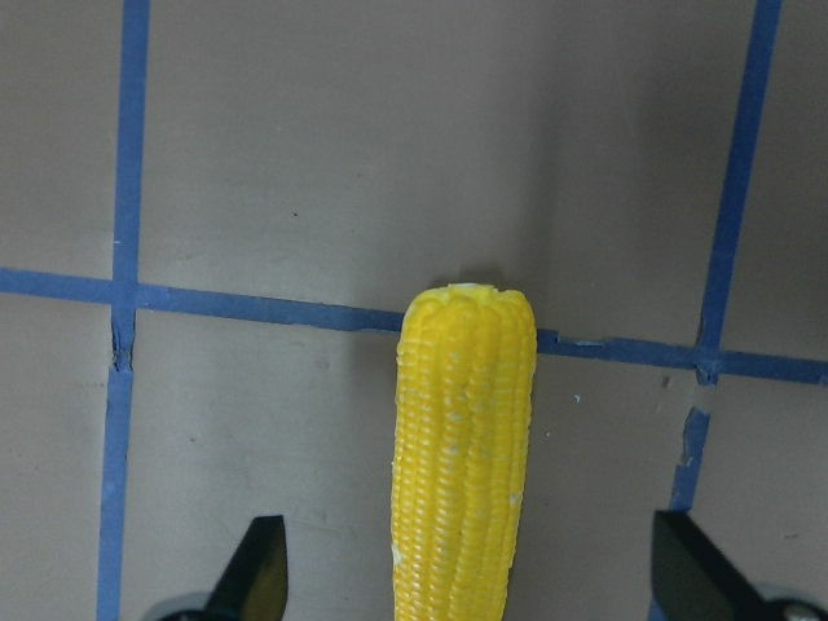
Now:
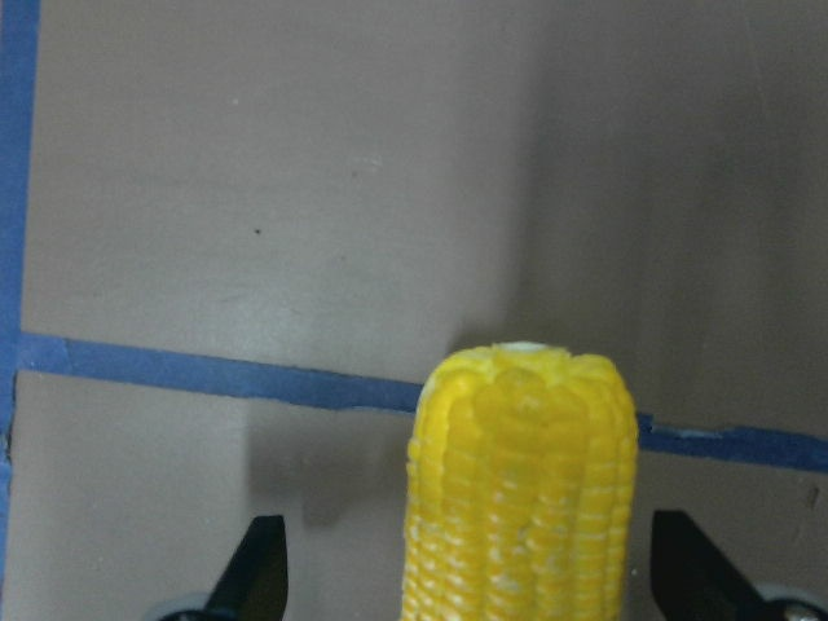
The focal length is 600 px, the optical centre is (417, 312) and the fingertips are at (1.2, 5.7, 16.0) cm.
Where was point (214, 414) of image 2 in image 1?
[268, 335]
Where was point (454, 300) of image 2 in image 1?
[428, 259]
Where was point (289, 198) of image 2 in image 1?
[315, 192]
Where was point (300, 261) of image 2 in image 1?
[324, 234]
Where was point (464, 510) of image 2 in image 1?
[430, 377]
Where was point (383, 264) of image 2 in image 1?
[379, 235]
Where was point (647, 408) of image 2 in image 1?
[555, 327]
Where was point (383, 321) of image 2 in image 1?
[380, 272]
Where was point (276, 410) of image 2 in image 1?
[310, 332]
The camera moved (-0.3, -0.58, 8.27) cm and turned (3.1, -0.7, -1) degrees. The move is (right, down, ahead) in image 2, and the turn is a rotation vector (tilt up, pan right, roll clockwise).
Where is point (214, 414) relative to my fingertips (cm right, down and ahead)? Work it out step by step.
Match in image 1: (268, 335)
Lens distortion: small
Corrected for the turn = (268, 335) rotated by (-3.1, 0.7, 1) degrees = (275, 365)
Disparity in x = 275 - 214 = 61 px
Pixels from centre = 275 - 417 = -142 px
Depth = (focal length * move right - pixels from centre * move ahead) / disparity = (600 * (-0.3) - (-142) * 8.27) / 61 = (-180 - (-1174.34)) / 61 = 994.34 / 61 = 16.3 cm
Right of the camera = (x - centre x) * depth / focal length = (214 - 417) * 16.3 / 600 = -5.5 cm
Down from the camera = (y - centre y) * depth / focal length = (414 - 312) * 16.3 / 600 = 2.8 cm
From the fingertips = (right, down, depth) - fingertips = (-5.5, 2.8, 16.3) - (1.2, 5.7, 16.0) = (-6.7, -2.9, 0.3) cm
Would closing now pinch that exact spot? no
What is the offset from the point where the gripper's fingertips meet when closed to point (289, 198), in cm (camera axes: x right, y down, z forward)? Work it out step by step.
Match in image 1: (315, 192)
Lens distortion: small
Corrected for the turn = (315, 192) rotated by (-3.1, 0.7, 1) degrees = (325, 224)
Disparity in x = 325 - 289 = 36 px
Pixels from centre = 325 - 417 = -92 px
Depth = (focal length * move right - pixels from centre * move ahead) / disparity = (600 * (-0.3) - (-92) * 8.27) / 36 = (-180 - (-760.84)) / 36 = 580.84 / 36 = 16.1 cm
Right of the camera = (x - centre x) * depth / focal length = (289 - 417) * 16.1 / 600 = -3.4 cm
Down from the camera = (y - centre y) * depth / focal length = (198 - 312) * 16.1 / 600 = -3.1 cm
From the fingertips = (right, down, depth) - fingertips = (-3.4, -3.1, 16.1) - (1.2, 5.7, 16.0) = (-4.6, -8.8, 0.1) cm
Would closing now pinch that exact spot? no
